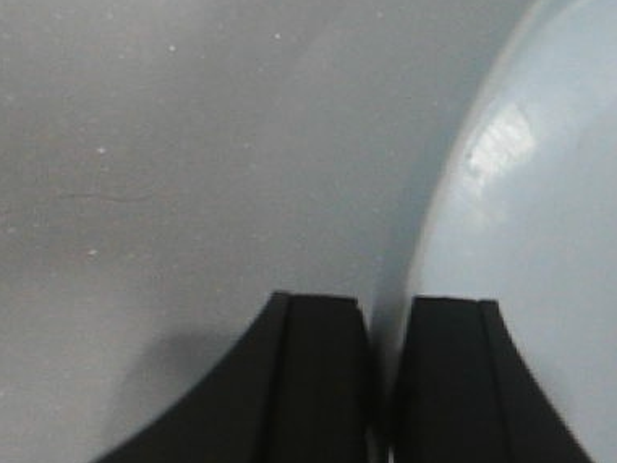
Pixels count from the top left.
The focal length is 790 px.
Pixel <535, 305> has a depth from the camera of 15.9 centimetres.
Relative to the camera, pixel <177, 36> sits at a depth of 14.7 centimetres.
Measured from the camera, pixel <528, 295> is 15.8 centimetres away.
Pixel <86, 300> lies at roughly 15.4 centimetres from the camera.
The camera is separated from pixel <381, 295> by 16.7 centimetres.
